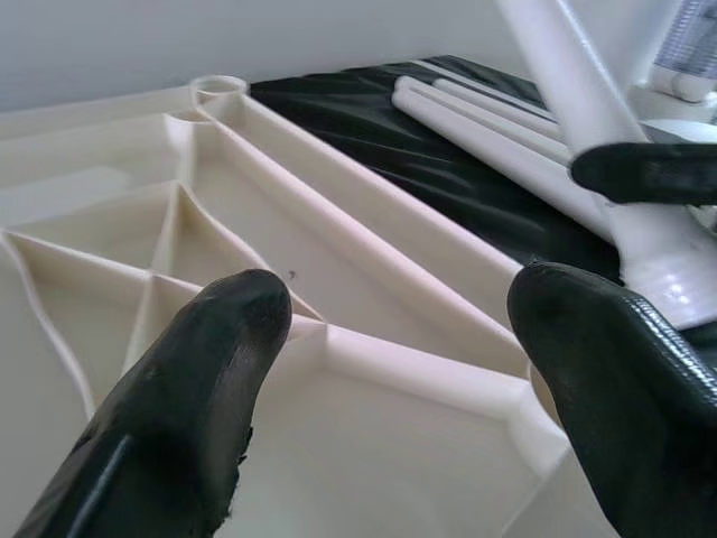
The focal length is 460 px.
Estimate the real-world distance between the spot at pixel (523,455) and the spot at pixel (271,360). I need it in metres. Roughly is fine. About 0.13m
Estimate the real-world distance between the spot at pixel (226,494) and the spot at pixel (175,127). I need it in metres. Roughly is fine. About 0.37m
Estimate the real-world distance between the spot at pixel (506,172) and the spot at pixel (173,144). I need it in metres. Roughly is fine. About 0.28m
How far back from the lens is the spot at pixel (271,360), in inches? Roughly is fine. About 4in
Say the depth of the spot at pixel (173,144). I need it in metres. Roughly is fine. About 0.36m
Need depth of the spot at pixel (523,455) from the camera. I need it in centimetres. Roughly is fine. About 18cm
